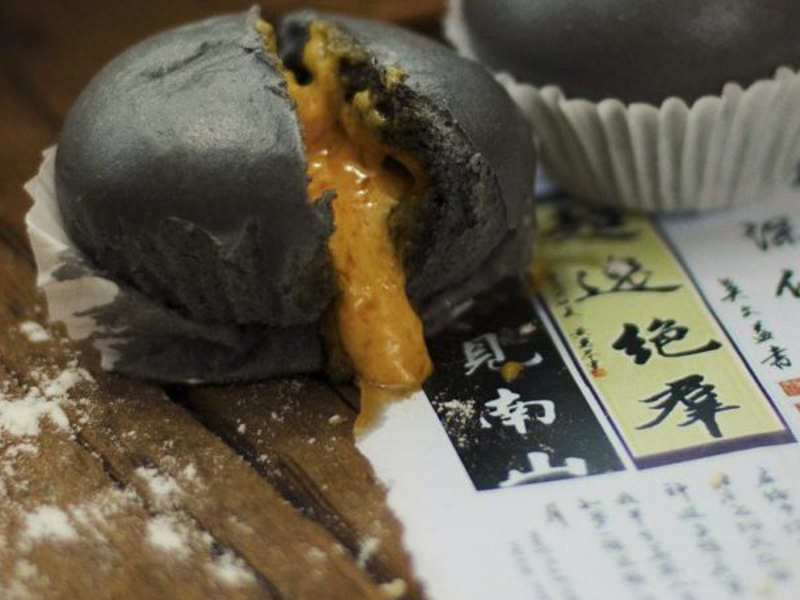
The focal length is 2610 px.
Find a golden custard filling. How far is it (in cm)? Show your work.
Pixel: (362, 226)
Opposite edges: (318, 22), (394, 390)
Apparent size = √((394 - 318)² + (390 - 22)²) = 376 px
Real size ≈ 5.1 cm
Distance from the camera = focal length × real size / apparent size = 2610 × 5.1 / 376 = 35.4 cm
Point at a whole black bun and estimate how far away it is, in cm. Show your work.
Pixel: (250, 203)
Opposite edges: (60, 207), (532, 166)
Apparent size = √((532 - 60)² + (207 - 166)²) = 474 px
Real size ≈ 6.3 cm
Distance from the camera = focal length × real size / apparent size = 2610 × 6.3 / 474 = 34.7 cm
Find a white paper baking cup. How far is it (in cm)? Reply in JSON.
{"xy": [684, 132], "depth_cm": 37.2}
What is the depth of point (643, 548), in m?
0.33
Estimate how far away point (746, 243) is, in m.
0.38
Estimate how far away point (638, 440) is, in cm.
34.4
